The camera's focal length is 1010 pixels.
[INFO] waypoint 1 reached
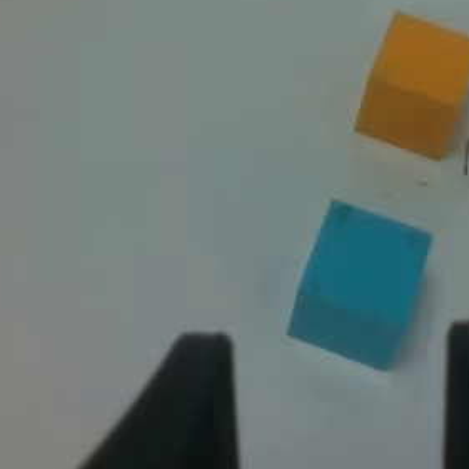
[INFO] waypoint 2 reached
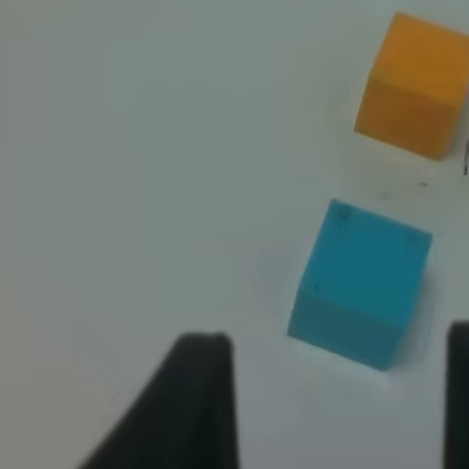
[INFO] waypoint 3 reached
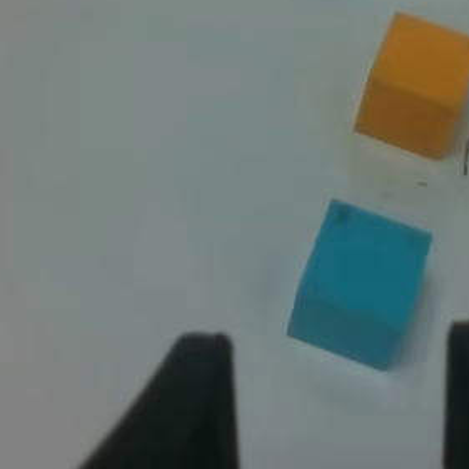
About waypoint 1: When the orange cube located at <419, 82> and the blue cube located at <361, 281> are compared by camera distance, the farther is the orange cube.
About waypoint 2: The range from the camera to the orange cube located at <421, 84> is 0.419 m.
